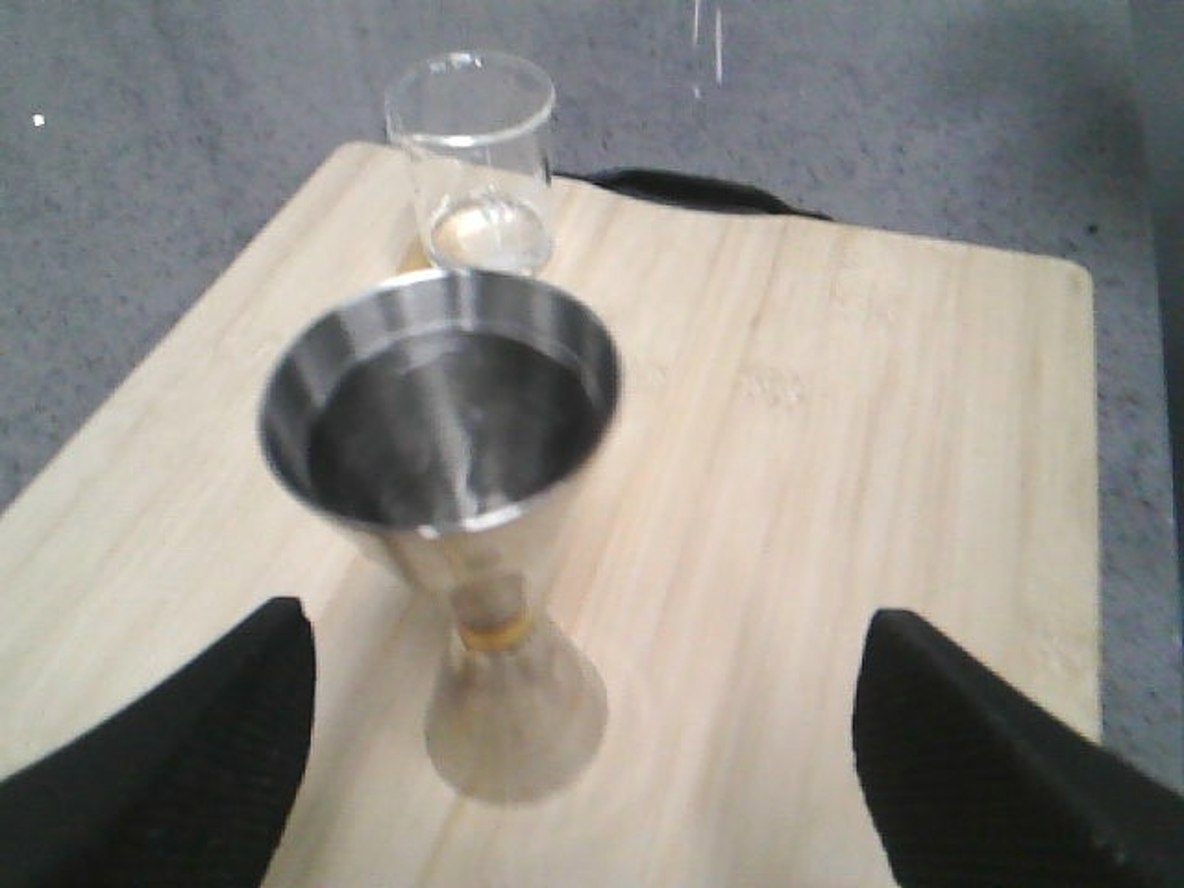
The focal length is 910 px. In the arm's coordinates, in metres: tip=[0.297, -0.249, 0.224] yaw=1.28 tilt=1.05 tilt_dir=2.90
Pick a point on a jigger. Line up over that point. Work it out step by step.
Jigger: pixel (437, 415)
Going straight down, the gripper lands at: (612, 859)
Error right in the picture ≈ -0.025 m
Error up in the picture ≈ 0.043 m
Picture right, in the arm's axes = (cos(yaw), sin(yaw)) = (cos(1.28), sin(1.28)) = (0.287, 0.958)
Picture up, in the arm's axes = (-sin(yaw), cos(yaw)) = (-0.958, 0.287)
Move = error right × picture right + error up × picture up = -0.025 × (0.287, 0.958) + 0.043 × (-0.958, 0.287) = (-0.048, -0.012) m
Target = tip + move = (0.297, -0.249) + (-0.048, -0.012) = (0.249, -0.261) m
Length of the move = √((-0.048)² + (-0.012)²) = 0.049 m
Already lined up (within 0.02 m)? 0.049 ≥ 0.02, so no
